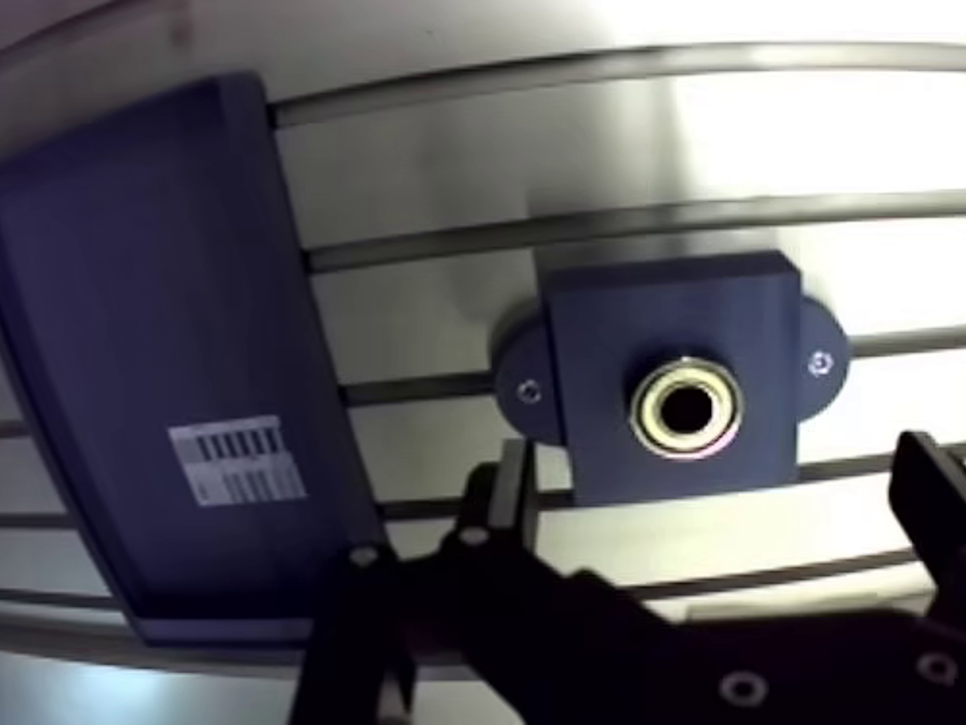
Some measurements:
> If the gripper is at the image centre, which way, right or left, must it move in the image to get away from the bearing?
left
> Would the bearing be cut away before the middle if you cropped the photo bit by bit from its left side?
no
